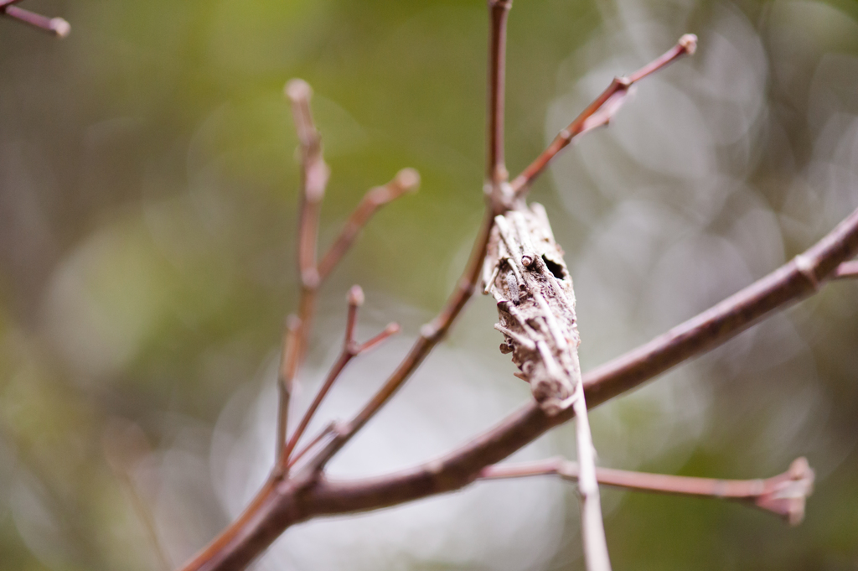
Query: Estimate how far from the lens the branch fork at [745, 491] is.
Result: The depth is 139 mm.
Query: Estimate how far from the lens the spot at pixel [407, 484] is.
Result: The depth is 132 mm.
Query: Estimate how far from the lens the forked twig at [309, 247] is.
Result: The depth is 158 mm.
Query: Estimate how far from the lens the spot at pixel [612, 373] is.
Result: The depth is 125 mm.
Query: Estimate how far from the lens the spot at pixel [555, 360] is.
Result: The depth is 85 mm.
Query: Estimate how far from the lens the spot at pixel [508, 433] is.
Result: The depth is 126 mm.
